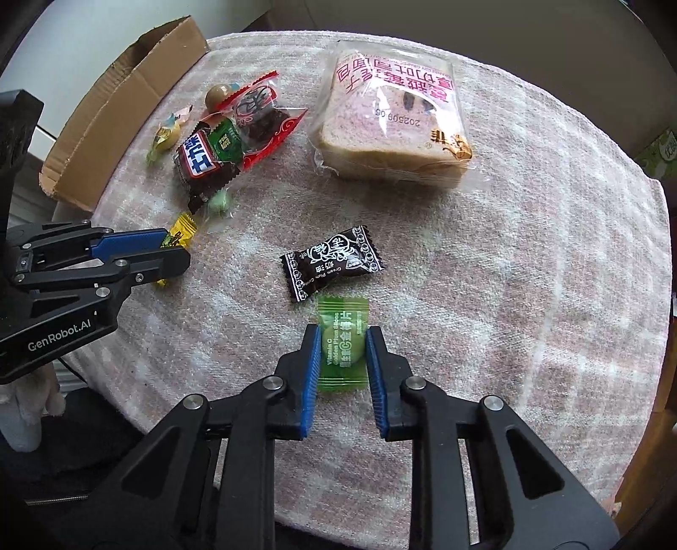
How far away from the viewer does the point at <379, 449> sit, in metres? It's roughly 0.115 metres from the lens.
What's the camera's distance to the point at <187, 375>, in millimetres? The point at <187, 375> sits about 135 millimetres away.
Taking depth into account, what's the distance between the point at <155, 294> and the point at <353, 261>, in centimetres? Estimated: 14.0 centimetres.
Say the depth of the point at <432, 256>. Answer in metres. 0.136 metres from the camera.
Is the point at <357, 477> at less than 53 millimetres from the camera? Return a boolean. False
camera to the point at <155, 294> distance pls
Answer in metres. About 0.149 metres from the camera.
